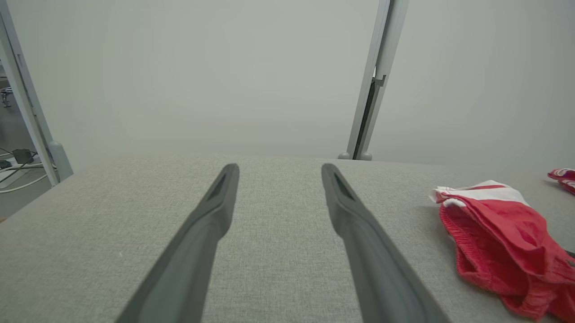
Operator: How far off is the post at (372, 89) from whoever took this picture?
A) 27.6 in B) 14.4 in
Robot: A)
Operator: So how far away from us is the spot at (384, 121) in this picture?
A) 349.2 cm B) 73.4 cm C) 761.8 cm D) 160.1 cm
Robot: B)
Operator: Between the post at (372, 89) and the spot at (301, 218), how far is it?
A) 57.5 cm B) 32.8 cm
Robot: A)
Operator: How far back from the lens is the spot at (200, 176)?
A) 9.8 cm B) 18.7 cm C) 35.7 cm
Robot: C)
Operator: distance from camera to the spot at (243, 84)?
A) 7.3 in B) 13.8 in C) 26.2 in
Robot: C)
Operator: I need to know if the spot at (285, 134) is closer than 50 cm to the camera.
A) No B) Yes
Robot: A)
